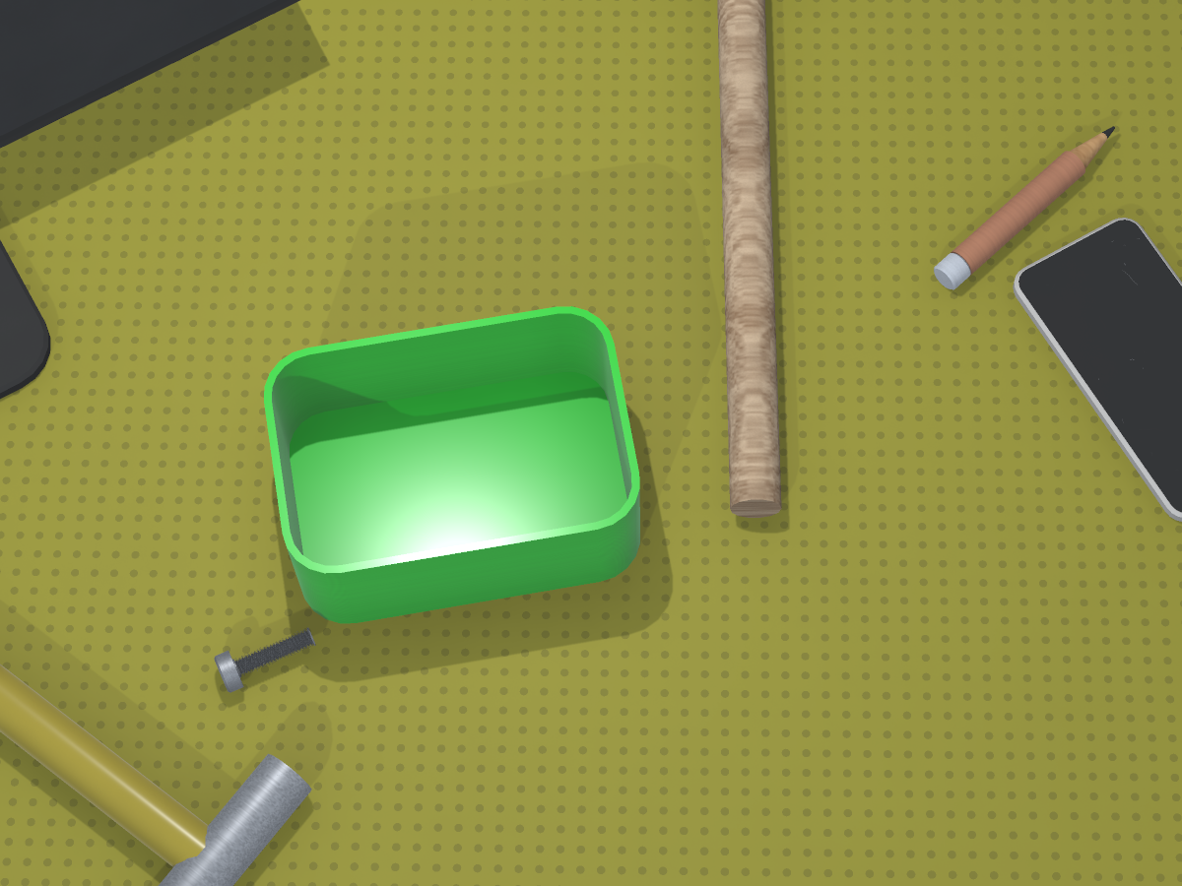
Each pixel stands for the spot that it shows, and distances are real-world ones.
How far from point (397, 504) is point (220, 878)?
206mm

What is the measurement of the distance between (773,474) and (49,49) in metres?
0.399

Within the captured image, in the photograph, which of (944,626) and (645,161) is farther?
(645,161)

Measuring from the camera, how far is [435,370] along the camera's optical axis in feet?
4.489

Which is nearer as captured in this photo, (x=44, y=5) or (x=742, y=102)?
(x=44, y=5)

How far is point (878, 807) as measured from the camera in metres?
1.311

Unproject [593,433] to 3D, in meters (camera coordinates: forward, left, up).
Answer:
(1.383, -0.001, 0.005)

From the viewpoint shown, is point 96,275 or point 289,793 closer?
point 289,793

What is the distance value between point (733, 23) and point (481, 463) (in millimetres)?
269

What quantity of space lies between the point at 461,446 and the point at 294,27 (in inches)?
10.21

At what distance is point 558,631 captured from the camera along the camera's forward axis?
1347 mm

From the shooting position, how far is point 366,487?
1375 millimetres

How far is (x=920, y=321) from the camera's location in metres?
1.406

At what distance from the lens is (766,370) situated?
4.501 feet

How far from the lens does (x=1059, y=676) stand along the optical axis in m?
1.334

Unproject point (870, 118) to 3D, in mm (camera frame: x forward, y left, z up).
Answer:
(1451, -145, 168)

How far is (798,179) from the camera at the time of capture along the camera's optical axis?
4.718 feet
